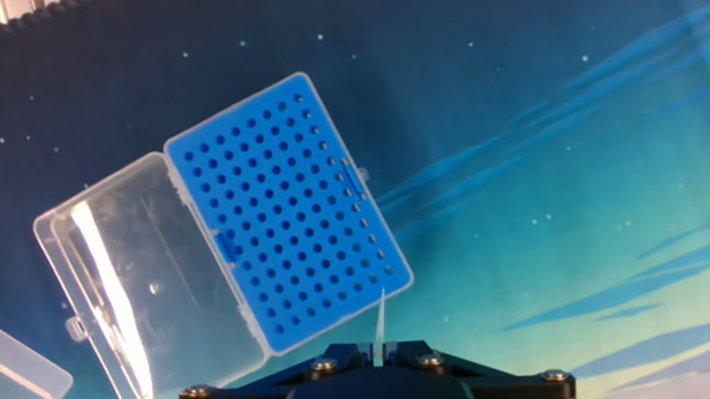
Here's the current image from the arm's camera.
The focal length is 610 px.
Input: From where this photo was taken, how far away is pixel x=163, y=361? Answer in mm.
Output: 350 mm
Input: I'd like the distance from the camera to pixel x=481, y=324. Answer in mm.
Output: 340 mm
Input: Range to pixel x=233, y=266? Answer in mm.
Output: 317 mm
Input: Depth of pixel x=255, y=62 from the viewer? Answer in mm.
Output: 349 mm
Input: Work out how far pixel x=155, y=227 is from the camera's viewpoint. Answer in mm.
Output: 348 mm
